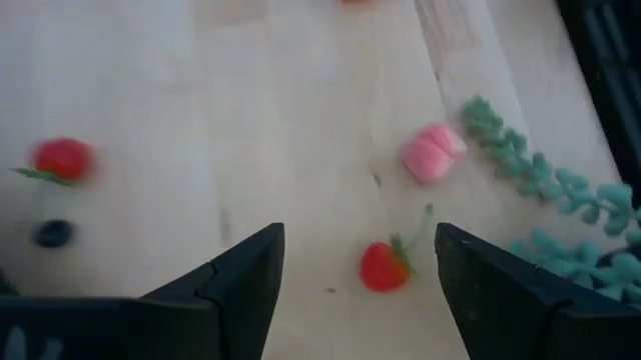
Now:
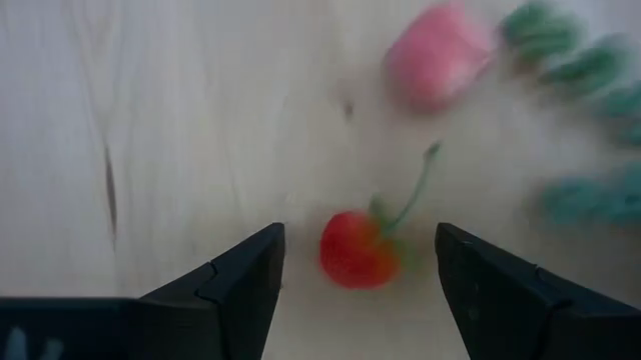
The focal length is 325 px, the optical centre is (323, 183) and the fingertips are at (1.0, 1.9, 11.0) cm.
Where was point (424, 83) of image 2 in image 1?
[424, 167]
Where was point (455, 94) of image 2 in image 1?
[443, 175]
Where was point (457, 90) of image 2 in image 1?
[444, 173]
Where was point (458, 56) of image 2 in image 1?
[445, 153]
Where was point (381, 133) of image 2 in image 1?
[397, 195]
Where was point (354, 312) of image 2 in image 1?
[380, 309]
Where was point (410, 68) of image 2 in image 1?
[416, 158]
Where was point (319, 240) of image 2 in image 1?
[360, 259]
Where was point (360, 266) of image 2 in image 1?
[386, 275]
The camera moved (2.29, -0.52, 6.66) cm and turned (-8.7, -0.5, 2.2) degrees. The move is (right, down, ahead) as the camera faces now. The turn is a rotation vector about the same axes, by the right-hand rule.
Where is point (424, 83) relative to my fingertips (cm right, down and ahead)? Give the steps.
Match in image 1: (424, 167)
Lens distortion: small
Corrected for the turn = (424, 167) rotated by (8.7, 0.5, -2.2) degrees = (428, 113)
Disparity in y = 113 - 83 = 30 px
Pixels from centre = 113 - 183 = -70 px
Depth = (focal length * move down - pixels from centre * move ahead) / disparity = (325 * (-0.52) - (-70) * 6.66) / 30 = (-169 - (-466.2)) / 30 = 297.2 / 30 = 9.9 cm
Right of the camera = (x - centre x) * depth / focal length = (424 - 323) * 9.9 / 325 = 3.1 cm
Down from the camera = (y - centre y) * depth / focal length = (83 - 183) * 9.9 / 325 = -3.0 cm
From the fingertips = (right, down, depth) - fingertips = (3.1, -3.0, 9.9) - (1.0, 1.9, 11.0) = (2.1, -4.9, -1.1) cm
Would closing now pinch that exact spot? no
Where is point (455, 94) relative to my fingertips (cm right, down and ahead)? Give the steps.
Match in image 1: (443, 175)
Lens distortion: small
Corrected for the turn = (443, 175) rotated by (8.7, 0.5, -2.2) degrees = (447, 120)
Disparity in y = 120 - 94 = 26 px
Pixels from centre = 120 - 183 = -63 px
Depth = (focal length * move down - pixels from centre * move ahead) / disparity = (325 * (-0.52) - (-63) * 6.66) / 26 = (-169 - (-419.58)) / 26 = 250.58 / 26 = 9.6 cm
Right of the camera = (x - centre x) * depth / focal length = (455 - 323) * 9.6 / 325 = 3.9 cm
Down from the camera = (y - centre y) * depth / focal length = (94 - 183) * 9.6 / 325 = -2.6 cm
From the fingertips = (right, down, depth) - fingertips = (3.9, -2.6, 9.6) - (1.0, 1.9, 11.0) = (2.9, -4.5, -1.4) cm
Would closing now pinch that exact spot? no
